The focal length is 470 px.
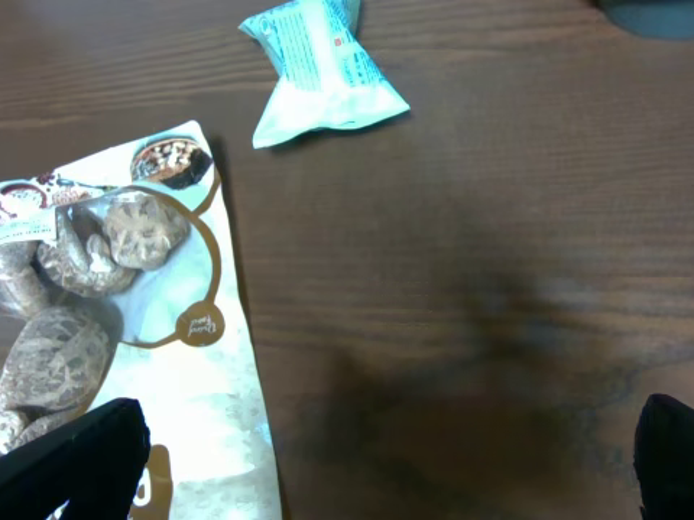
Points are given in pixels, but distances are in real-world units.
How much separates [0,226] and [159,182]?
7.5 centimetres

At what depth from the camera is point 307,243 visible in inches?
9.76

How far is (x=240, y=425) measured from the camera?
20.7 centimetres

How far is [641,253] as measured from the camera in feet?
0.664

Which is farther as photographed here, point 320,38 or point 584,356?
point 320,38

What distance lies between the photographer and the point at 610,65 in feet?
0.836

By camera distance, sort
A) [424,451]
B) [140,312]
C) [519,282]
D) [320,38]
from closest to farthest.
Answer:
[424,451]
[519,282]
[140,312]
[320,38]

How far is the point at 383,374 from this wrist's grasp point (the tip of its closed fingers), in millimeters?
113

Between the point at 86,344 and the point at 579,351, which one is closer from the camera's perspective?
the point at 579,351

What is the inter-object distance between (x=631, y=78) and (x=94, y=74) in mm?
374

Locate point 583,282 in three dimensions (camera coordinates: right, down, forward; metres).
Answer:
(0.105, 0.010, 0.203)

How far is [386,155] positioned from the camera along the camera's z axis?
0.263 metres

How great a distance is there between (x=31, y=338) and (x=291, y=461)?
12.5 cm

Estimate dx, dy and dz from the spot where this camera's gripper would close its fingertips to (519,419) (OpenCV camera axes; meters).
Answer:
(0.066, 0.030, 0.089)

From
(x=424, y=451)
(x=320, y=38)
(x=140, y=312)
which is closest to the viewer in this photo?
(x=424, y=451)

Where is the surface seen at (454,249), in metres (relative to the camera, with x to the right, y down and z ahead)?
(0.052, -0.005, 0.226)

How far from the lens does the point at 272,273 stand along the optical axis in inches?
9.62

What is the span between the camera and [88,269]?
0.230m

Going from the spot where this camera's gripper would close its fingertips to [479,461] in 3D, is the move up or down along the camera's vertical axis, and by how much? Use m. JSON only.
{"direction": "down", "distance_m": 0.045}

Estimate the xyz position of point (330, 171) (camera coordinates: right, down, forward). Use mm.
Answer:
(-9, -50, 267)

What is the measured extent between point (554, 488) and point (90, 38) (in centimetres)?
45.8

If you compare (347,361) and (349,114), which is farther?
(349,114)

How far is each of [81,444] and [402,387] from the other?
0.465ft

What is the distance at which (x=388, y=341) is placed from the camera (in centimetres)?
21.2

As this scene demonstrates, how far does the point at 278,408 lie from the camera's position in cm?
21.1

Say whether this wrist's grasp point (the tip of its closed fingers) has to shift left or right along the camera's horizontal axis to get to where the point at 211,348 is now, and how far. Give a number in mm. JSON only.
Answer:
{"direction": "left", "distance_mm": 67}

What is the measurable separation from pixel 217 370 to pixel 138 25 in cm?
31.9
